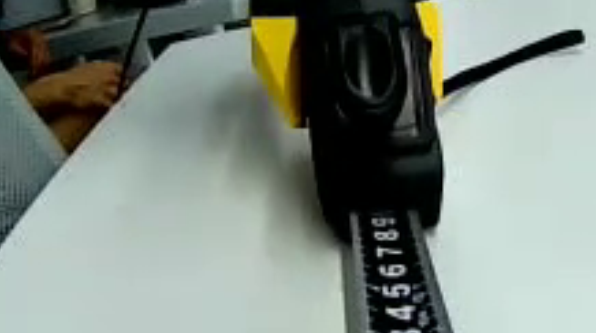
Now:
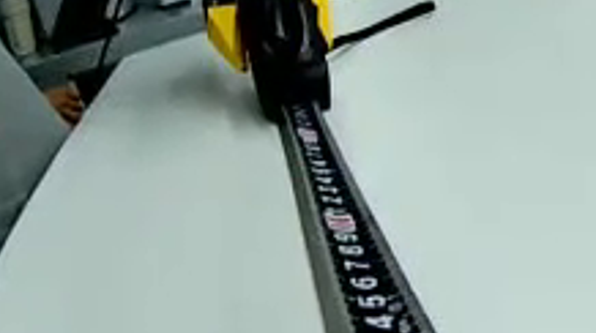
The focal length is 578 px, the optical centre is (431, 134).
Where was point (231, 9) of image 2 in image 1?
[288, 23]
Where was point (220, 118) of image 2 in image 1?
[256, 202]
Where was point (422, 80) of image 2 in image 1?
[588, 188]
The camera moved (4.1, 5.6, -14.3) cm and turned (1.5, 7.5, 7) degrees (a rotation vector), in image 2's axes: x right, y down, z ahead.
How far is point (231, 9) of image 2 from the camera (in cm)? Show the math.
Match in image 1: (288, 23)
Lens distortion: too large to triangulate
Depth: about 37.4 cm
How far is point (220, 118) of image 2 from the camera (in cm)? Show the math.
Match in image 1: (256, 202)
Lens distortion: too large to triangulate
Depth: about 36.5 cm
